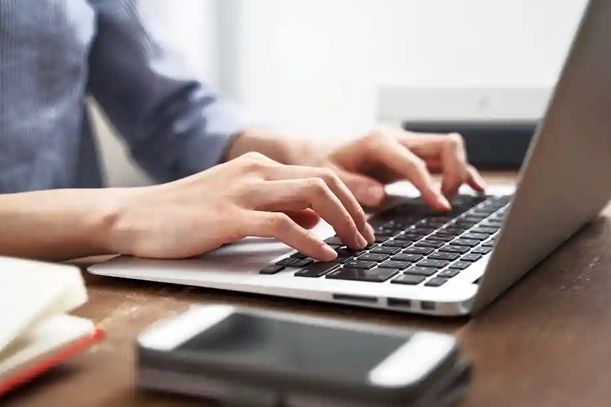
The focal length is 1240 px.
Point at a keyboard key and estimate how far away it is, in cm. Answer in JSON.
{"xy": [363, 274], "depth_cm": 63.5}
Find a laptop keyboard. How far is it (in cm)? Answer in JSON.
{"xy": [411, 244], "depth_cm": 71.0}
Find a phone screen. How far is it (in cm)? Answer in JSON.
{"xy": [295, 346], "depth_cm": 51.3}
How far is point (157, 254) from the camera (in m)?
0.691
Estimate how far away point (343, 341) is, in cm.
51.2
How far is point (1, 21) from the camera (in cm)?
88.0
